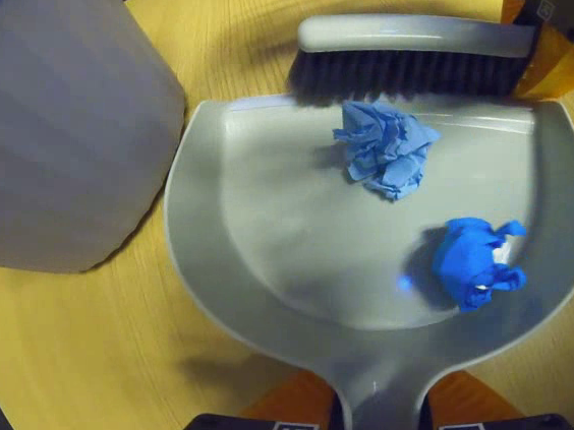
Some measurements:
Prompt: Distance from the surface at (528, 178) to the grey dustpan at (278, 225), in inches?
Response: 4.9 inches

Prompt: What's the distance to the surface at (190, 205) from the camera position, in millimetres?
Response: 148 millimetres

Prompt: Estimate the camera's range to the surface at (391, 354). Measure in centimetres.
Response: 10.9 centimetres

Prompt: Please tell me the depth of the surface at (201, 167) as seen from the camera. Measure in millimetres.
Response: 155 millimetres

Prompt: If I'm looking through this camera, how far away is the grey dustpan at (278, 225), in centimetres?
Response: 15.3 centimetres

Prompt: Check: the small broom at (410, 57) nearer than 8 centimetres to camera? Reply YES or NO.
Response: NO

